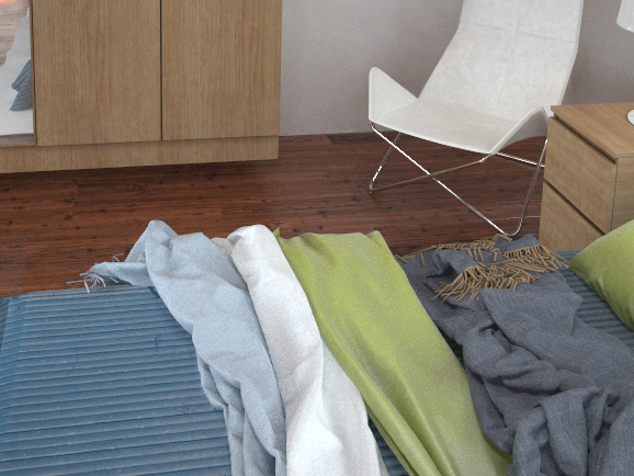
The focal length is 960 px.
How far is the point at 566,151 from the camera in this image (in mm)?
3040

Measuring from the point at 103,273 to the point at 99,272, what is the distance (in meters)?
0.01

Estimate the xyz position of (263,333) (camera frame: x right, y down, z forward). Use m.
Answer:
(-0.12, 0.20, 2.21)

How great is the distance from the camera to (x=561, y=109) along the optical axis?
3.09 metres

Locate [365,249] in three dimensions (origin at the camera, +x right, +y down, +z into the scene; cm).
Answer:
(12, 3, 248)

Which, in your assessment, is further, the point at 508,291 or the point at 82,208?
the point at 82,208

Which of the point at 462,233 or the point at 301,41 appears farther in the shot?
the point at 301,41

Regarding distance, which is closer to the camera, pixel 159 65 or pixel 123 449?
pixel 123 449

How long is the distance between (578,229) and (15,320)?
5.48ft

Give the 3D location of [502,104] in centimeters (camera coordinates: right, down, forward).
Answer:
(73, -51, 372)

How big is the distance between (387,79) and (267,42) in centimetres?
50

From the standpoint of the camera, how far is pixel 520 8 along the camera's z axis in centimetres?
368

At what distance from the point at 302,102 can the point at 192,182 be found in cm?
71

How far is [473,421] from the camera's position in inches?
74.4

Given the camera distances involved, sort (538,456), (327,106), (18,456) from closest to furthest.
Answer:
(538,456)
(18,456)
(327,106)

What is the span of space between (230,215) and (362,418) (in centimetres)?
174

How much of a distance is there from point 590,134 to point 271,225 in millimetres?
1173

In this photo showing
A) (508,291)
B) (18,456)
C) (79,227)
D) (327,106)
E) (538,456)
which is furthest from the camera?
(327,106)

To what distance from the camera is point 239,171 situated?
3.90 metres

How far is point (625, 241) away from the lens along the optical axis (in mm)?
2387

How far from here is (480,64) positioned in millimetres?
3777

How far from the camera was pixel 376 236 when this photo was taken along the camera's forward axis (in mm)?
2554

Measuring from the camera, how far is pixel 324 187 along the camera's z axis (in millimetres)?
3782
